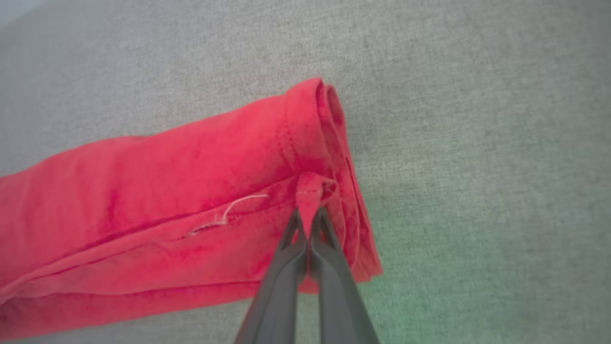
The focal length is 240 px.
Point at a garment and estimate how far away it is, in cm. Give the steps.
Location: (143, 190)
Opposite edges: (162, 132), (191, 308)
Span in the image = sqrt((191 - 162)**2 + (308 - 132)**2) = 178 px
Actual span ~ 9.5 cm
Distance = focal length * actual span / span in the image = 240 * 9.5 / 178 = 12.8 cm
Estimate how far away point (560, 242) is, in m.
0.095
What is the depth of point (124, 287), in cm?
12.2
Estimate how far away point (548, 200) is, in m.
0.098
